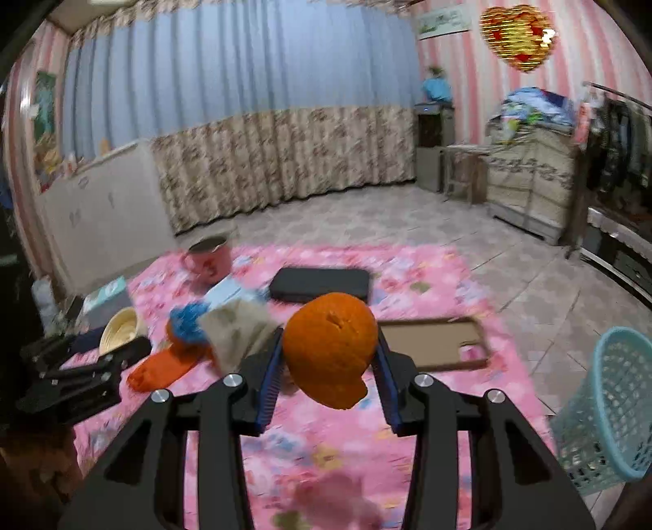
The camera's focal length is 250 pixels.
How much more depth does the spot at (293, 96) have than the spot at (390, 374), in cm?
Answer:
192.0 centimetres
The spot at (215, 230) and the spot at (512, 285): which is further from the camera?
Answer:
The spot at (215, 230)
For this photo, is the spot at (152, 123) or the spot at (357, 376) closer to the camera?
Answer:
The spot at (357, 376)
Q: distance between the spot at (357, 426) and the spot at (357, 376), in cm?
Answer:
13.9 centimetres
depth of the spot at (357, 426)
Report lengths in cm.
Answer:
19.4 centimetres
